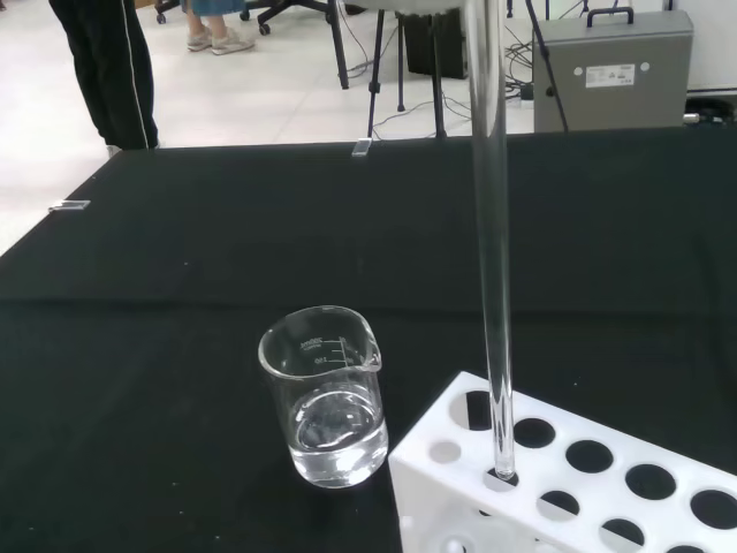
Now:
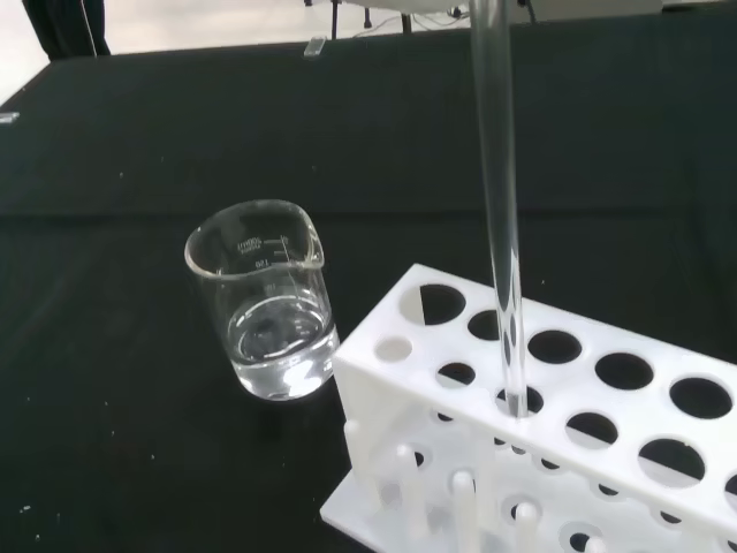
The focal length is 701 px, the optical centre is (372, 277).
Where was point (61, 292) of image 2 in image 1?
[131, 374]
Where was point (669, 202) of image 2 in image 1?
[692, 312]
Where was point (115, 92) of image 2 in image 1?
[179, 185]
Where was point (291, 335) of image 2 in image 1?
[344, 427]
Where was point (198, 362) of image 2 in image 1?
[257, 447]
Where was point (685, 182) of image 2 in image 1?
[707, 294]
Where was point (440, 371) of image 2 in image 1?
[487, 474]
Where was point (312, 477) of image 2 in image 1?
out of view
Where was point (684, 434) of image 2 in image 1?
[703, 543]
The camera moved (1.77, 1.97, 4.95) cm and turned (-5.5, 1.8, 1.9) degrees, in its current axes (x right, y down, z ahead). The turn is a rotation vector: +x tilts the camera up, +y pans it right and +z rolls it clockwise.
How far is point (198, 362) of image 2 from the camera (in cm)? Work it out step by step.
In image 1: (257, 447)
Lens distortion: small
Without the rotation = (257, 447) rotated by (5.5, -1.8, -1.9) degrees = (241, 382)
Disparity in x = 241 − 198 = 43 px
Pixels from centre = 241 − 372 = -131 px
Depth = (focal length × move right − pixels from centre × move ahead) ÷ disparity = (701 × 1.77 − (-131) × 4.95) ÷ 43 = (1240.77 − (-648.45)) ÷ 43 = 1889.22 ÷ 43 = 43.9 cm
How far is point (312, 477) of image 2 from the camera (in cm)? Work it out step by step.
In image 1: out of view, so can't triangulate
Depth by eye ≈ 36.6 cm
